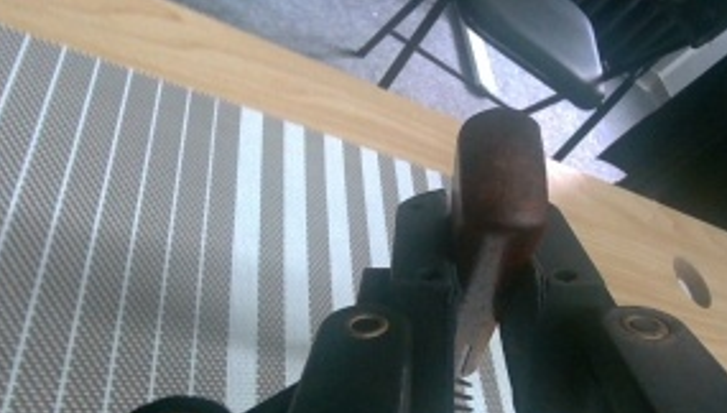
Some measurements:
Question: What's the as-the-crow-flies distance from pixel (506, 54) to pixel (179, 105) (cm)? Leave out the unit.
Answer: 87.2

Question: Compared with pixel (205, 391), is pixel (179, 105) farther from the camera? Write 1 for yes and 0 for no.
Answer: 1

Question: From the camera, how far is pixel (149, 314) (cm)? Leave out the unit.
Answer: 20.2

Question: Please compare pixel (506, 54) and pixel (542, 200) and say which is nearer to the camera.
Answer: pixel (542, 200)

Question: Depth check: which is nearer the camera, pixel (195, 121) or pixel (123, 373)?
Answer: pixel (123, 373)

